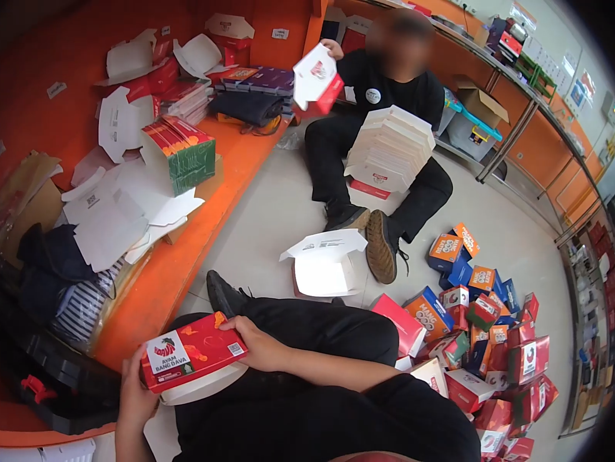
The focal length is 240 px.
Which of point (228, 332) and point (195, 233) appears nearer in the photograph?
point (228, 332)

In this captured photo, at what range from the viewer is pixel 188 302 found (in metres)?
0.631

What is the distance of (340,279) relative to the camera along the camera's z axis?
77.1 cm

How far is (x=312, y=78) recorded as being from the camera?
58.7 cm

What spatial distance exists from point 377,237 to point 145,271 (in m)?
0.740

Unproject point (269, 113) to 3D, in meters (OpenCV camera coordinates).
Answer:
(-0.130, -0.432, 0.789)

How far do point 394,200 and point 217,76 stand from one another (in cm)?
98.0

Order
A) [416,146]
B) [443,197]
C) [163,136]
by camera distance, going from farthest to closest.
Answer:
1. [443,197]
2. [416,146]
3. [163,136]

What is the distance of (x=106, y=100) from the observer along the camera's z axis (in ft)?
1.515

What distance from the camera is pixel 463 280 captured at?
816mm

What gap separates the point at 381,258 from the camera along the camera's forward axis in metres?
0.787

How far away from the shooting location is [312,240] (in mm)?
695

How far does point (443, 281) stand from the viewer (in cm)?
84.8

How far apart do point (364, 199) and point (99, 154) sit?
99.6 centimetres

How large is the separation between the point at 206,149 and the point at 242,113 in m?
0.439

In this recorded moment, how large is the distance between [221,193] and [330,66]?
53.1 cm

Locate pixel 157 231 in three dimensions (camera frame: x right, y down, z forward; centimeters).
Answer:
(-31.2, -0.1, 42.6)

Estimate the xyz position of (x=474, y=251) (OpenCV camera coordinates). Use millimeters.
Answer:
(801, 85, 920)

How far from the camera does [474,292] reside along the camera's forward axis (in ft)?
2.561

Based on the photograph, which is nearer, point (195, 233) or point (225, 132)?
point (195, 233)

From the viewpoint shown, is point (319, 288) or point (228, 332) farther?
point (319, 288)

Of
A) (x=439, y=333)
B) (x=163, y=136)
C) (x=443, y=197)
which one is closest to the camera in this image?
(x=163, y=136)

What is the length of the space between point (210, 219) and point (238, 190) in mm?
125
